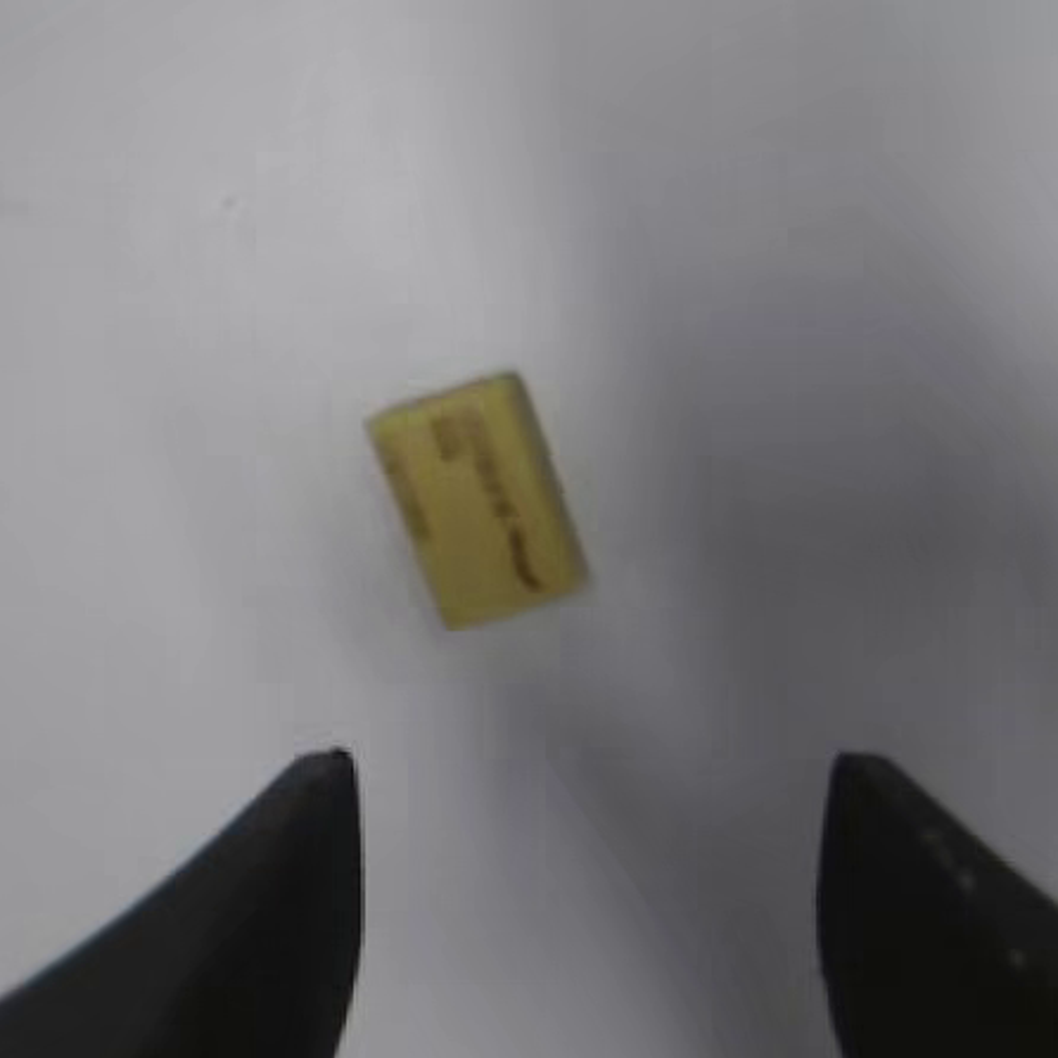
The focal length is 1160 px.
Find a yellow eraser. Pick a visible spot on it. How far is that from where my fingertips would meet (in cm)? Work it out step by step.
Where the fingertips would meet: pixel (581, 835), depth ≈ 12.0 cm
Yellow eraser: pixel (461, 451), depth ≈ 16.3 cm
Forward = object depth − fingertip depth = 16.3 − 12.0 = 4.3 cm
Right of the fingertips ≈ -1.6 cm
Down from the fingertips ≈ -4.2 cm
Distance = √(forward² + right² + down²) = √(4.3² + (-1.6)² + (-4.2)²) = 6.2 cm
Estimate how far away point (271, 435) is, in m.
0.17
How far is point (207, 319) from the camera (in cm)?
17.2
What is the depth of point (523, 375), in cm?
17.2
